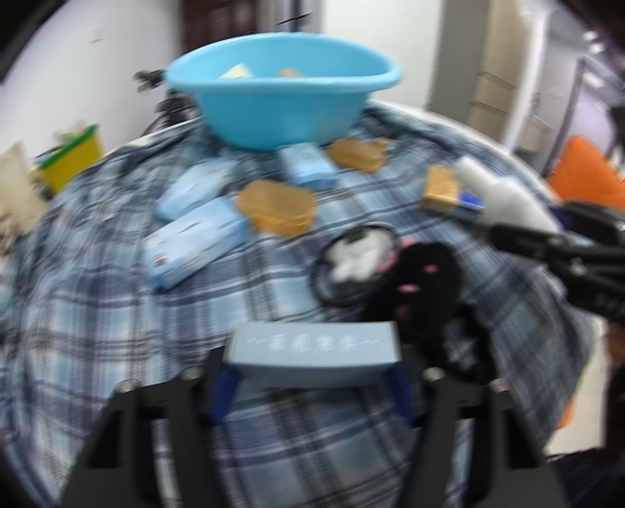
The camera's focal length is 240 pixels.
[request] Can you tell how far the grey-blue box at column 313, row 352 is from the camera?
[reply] Close to 8.3 cm.
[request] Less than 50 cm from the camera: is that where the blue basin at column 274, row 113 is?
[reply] Yes.
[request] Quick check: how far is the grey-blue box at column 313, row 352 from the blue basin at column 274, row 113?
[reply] Just about 22.1 cm.
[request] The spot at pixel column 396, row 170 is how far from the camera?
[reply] Close to 25.2 cm.
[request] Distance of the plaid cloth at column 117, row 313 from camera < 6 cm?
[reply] No.
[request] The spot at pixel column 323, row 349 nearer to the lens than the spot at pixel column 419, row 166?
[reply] Yes.
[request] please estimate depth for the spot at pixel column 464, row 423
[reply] It's roughly 9.6 cm from the lens.
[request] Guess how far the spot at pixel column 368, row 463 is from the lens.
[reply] 8.8 cm.
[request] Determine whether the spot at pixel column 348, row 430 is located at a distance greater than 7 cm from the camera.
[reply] Yes.
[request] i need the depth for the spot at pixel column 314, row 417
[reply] It's roughly 10.6 cm from the lens.
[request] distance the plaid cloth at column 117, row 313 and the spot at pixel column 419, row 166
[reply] About 33.7 cm, straight-line.
